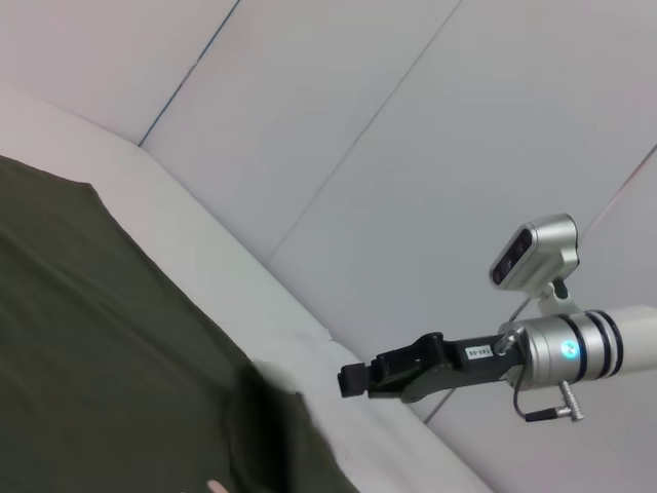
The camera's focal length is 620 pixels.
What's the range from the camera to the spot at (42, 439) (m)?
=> Around 0.352 m.
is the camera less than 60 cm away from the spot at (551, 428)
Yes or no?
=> no
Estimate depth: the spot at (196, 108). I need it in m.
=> Looks like 1.192 m.
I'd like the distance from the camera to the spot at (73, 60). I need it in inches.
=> About 39.8 in.
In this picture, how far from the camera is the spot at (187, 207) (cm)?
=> The spot at (187, 207) sits about 105.6 cm away.
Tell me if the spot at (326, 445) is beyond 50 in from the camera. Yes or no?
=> no
